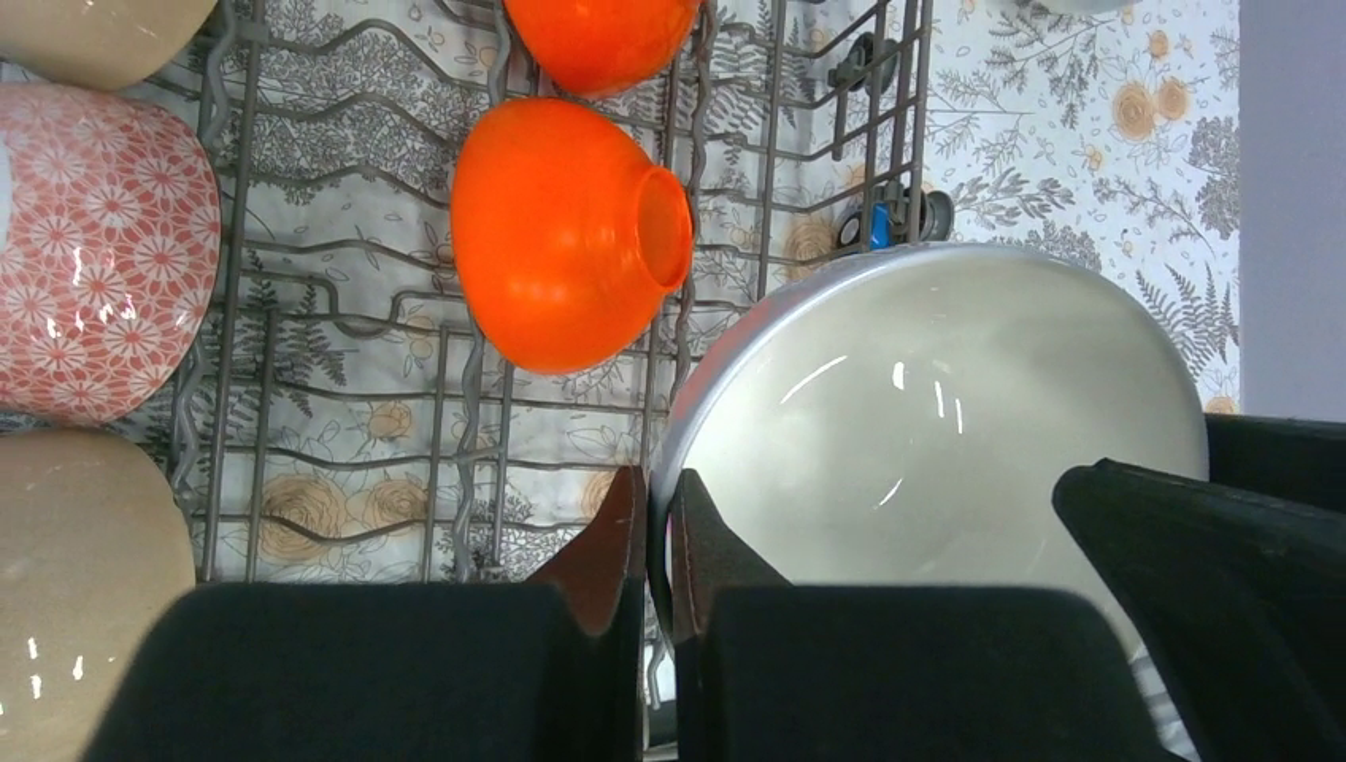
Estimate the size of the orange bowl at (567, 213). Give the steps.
Actual size: about 9.1 cm
Edges: (461, 156), (652, 318)
Size in pixels = sqrt((652 - 461)^2 + (318 - 156)^2) = 250 px
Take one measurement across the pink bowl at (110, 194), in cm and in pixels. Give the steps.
Actual size: about 10.2 cm
Edges: (110, 96), (110, 419)
Size in pixels = 419 - 96 = 323 px
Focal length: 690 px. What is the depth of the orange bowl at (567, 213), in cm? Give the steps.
Depth = focal length * actual size / size in pixels = 690 * 9.1 / 250 = 25.1 cm
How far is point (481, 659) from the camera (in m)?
0.031
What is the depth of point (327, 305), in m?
0.299
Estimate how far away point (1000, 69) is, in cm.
42.8
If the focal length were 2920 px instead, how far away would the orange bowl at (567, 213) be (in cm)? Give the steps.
Depth = focal length * actual size / size in pixels = 2920 * 9.1 / 250 = 106.3 cm
